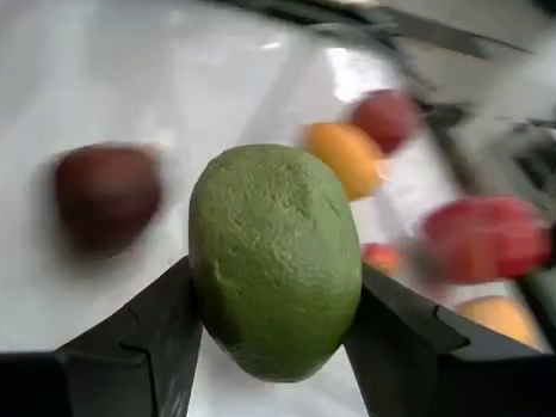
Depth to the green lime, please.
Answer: Somewhere near 7.6cm.
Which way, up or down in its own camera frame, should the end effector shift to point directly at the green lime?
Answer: Shift up, then it points at the green lime.
